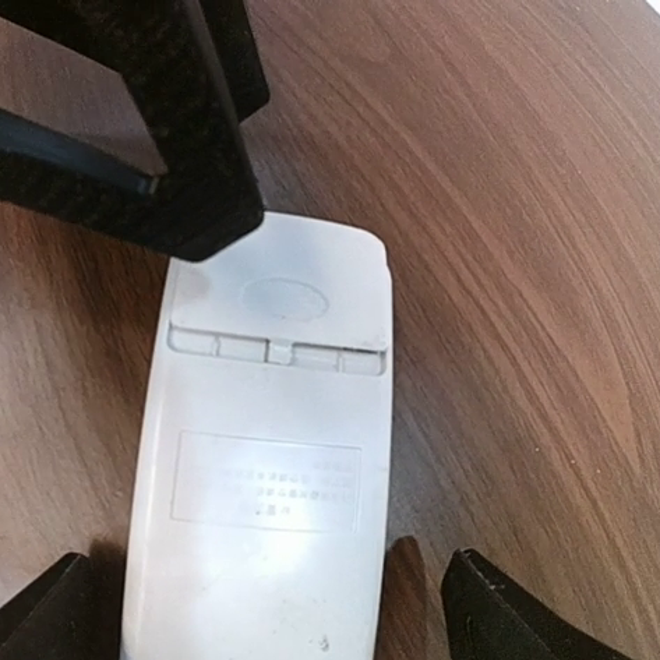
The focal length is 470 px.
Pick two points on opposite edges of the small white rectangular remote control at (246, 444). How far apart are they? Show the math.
True size ≈ 5.1 cm
Edges: (142, 436), (388, 457)
Apparent size = √((388 - 142)² + (457 - 436)²) = 247 px
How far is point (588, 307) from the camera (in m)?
0.140
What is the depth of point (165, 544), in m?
0.085
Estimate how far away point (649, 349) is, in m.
0.139
